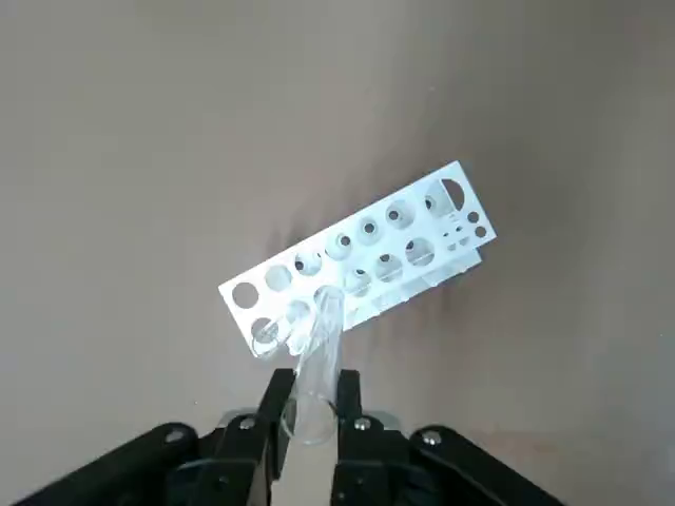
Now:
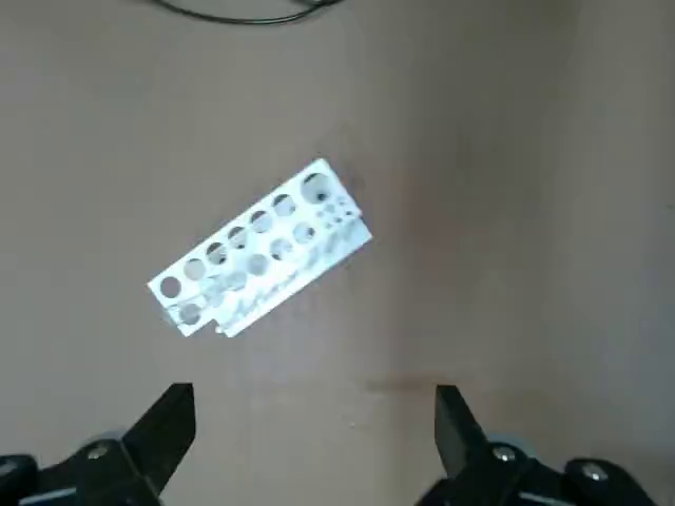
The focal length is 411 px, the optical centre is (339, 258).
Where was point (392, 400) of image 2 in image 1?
hidden
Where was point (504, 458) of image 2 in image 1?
on the gripper
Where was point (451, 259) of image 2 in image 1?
[571, 299]
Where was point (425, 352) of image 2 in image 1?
[521, 403]
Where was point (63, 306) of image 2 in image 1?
[108, 291]
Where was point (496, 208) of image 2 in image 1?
[636, 245]
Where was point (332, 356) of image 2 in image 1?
[410, 392]
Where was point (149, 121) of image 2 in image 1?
[233, 90]
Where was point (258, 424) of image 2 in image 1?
[312, 456]
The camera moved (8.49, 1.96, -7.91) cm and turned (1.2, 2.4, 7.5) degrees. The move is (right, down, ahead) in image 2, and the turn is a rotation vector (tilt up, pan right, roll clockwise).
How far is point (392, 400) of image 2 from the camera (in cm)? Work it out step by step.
Same point in image 1: hidden, so can't triangulate
Estimated depth ~ 52.0 cm
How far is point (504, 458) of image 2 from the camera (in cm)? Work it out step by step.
Same point in image 1: it moves with the camera, so can't triangulate
Estimated depth ~ 9.3 cm
